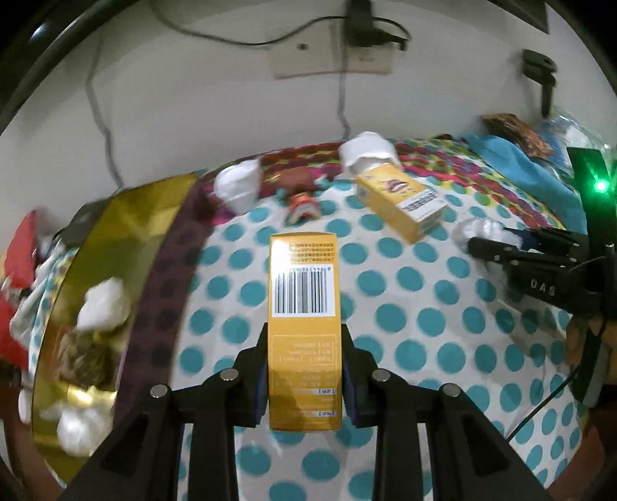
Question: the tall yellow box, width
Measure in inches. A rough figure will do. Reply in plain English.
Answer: Around 1 inch, I'd say.

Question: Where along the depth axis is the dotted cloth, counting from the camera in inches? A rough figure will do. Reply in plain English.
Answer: 6 inches or so.

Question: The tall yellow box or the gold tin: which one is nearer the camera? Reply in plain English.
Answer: The tall yellow box is closer.

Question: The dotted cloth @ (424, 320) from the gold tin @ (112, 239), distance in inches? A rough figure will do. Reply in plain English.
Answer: approx 14 inches

